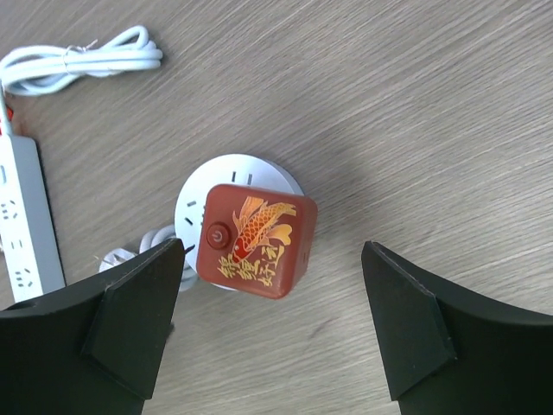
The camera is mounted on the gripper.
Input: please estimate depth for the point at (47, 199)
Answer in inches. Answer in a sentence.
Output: I'd say 14.0 in.
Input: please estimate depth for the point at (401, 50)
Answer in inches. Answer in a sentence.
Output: I'd say 9.0 in.
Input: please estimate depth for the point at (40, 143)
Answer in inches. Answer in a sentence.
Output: I'd say 14.0 in.
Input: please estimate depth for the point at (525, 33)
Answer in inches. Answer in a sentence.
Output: I'd say 8.1 in.
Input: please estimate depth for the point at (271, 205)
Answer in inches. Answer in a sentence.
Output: I'd say 7.0 in.
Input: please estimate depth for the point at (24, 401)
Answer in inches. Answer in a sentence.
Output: I'd say 2.5 in.
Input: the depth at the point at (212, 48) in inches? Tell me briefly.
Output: Looks like 11.0 in.
